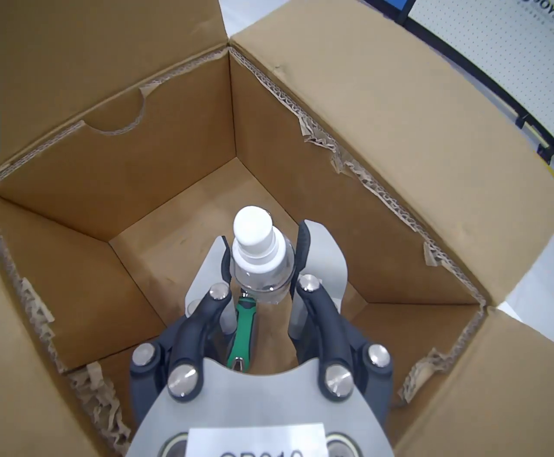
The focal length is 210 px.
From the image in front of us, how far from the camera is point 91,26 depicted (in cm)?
11.1

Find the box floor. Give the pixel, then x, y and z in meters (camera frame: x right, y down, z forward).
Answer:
(181, 243), at (-0.122, 0.022, 0.282)

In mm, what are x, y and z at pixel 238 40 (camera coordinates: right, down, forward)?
(-30, -163, 173)

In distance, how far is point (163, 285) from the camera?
0.869ft

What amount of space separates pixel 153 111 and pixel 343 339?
21.2 centimetres

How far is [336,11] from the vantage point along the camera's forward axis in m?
0.182

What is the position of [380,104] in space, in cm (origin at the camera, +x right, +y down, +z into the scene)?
(8.7, -9.9, 16.3)

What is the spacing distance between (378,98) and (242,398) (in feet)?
0.682

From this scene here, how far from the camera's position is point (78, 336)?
137mm

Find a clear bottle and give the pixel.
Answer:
[259,254]

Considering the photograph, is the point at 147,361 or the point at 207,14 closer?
the point at 147,361

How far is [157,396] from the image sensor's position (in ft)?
0.195

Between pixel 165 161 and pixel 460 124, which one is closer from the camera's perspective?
pixel 460 124

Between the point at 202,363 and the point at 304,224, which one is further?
the point at 304,224

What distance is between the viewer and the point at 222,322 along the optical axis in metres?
0.084

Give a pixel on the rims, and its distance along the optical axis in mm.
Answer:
[321,138], 166 mm

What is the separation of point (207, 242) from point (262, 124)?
16.5cm

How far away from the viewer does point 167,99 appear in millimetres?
173

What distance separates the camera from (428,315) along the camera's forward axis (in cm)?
17.7

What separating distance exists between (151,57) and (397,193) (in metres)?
0.206
